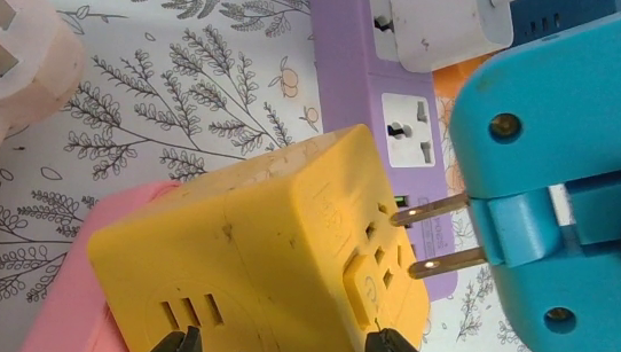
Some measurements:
How far does the spot at [155, 18] lie from the point of view of this shot?
1) 0.188m 2) 0.280m 3) 0.418m
Answer: 1) 0.188m
Looking at this photo, is the spot at [604, 167] or the spot at [260, 17] farther from where the picture was taken?
1) the spot at [604, 167] 2) the spot at [260, 17]
Answer: 2) the spot at [260, 17]
Which is farther out, the spot at [253, 304] or the spot at [49, 263]?
1) the spot at [253, 304] 2) the spot at [49, 263]
Answer: 2) the spot at [49, 263]
